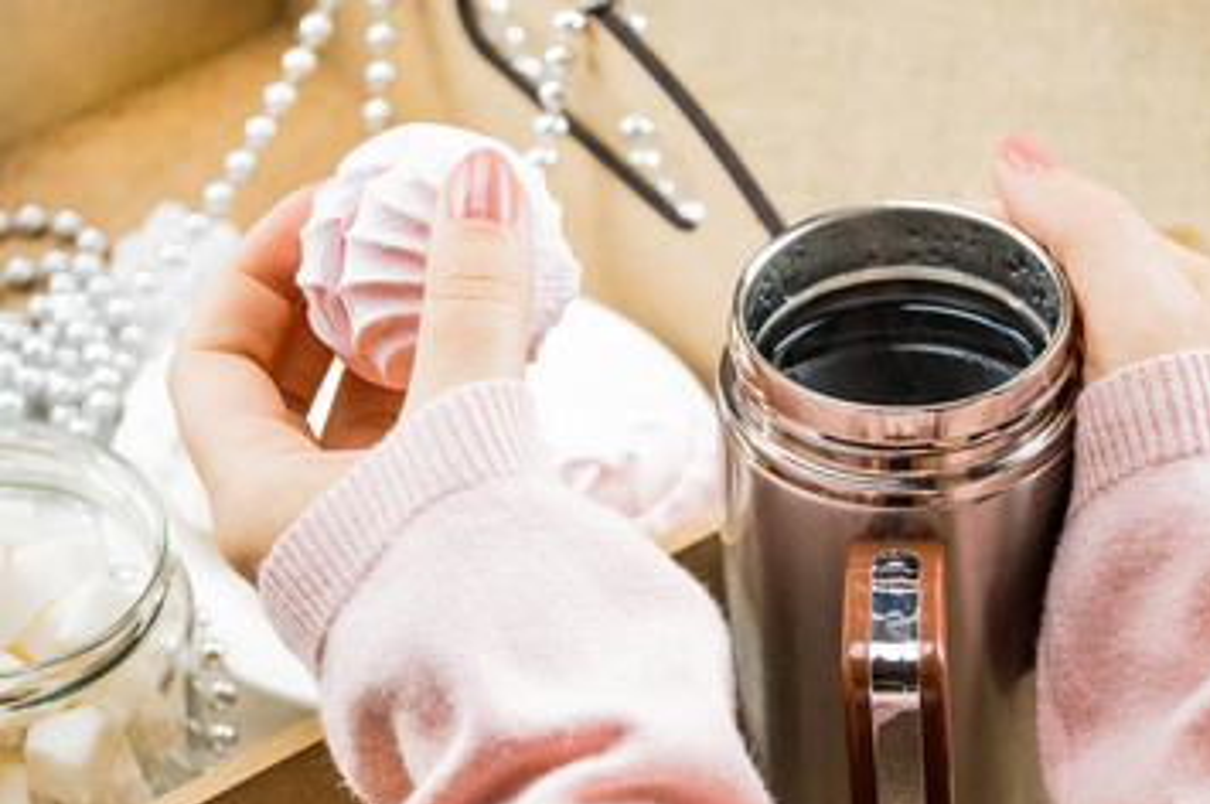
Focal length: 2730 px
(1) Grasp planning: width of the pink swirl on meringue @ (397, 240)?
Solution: Approximately 2 inches
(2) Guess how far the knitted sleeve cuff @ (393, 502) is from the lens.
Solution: Approximately 21 inches
